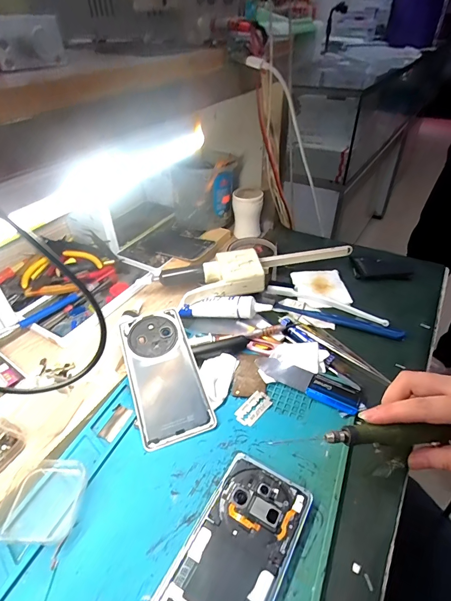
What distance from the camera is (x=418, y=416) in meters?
0.281

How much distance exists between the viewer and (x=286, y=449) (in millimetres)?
335

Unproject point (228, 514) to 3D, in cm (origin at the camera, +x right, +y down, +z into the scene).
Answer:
(0.2, 17.6, 28.7)

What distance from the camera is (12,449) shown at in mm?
337

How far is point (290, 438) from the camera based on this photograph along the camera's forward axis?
34.4 cm

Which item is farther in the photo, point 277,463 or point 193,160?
point 193,160

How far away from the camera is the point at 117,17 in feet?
1.260

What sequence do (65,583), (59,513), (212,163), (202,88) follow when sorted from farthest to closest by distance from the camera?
1. (212,163)
2. (202,88)
3. (59,513)
4. (65,583)

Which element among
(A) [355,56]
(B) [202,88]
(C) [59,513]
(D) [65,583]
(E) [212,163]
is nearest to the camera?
(D) [65,583]

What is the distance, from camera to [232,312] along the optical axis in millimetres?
457

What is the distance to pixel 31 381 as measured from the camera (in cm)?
40.3

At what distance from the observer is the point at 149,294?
21.11 inches

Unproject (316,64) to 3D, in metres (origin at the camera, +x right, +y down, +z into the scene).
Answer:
(0.385, -1.002, 1.476)

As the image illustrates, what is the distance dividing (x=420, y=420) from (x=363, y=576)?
124mm

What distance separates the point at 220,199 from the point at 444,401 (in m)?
0.465

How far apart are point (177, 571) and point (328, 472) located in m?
0.149

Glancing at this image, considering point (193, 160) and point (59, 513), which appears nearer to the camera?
point (59, 513)

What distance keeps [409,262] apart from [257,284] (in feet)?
0.847

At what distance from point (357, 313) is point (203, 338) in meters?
0.214

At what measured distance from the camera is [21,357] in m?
0.437

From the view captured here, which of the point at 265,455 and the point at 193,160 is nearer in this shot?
the point at 265,455

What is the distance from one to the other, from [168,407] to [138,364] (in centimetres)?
6.3

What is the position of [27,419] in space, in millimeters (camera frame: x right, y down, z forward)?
(-204, 123, 360)
